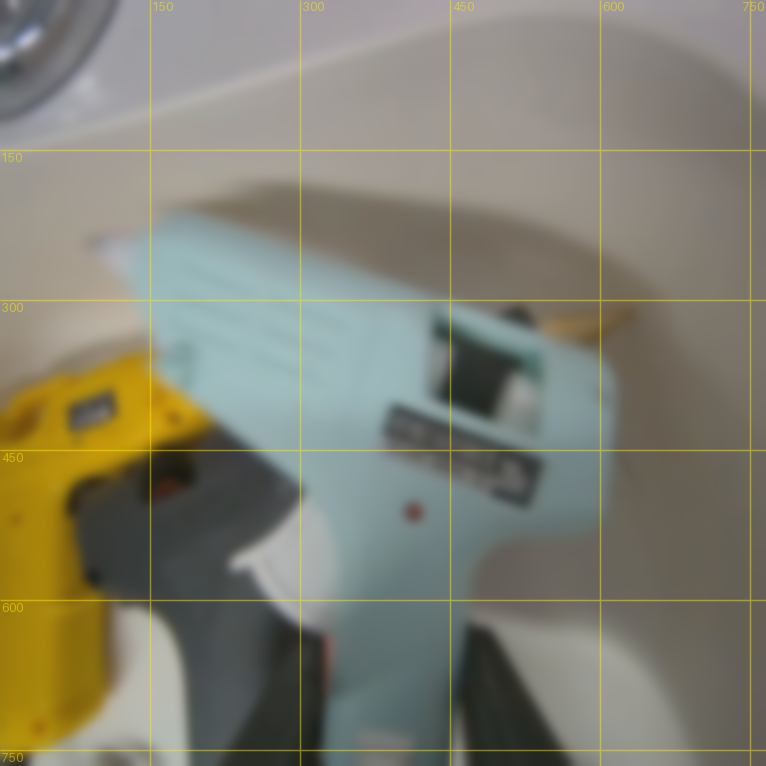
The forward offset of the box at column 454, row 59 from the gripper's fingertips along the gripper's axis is 2 cm.
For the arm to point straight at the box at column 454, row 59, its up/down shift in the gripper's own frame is 10 cm up.
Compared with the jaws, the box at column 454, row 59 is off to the right.
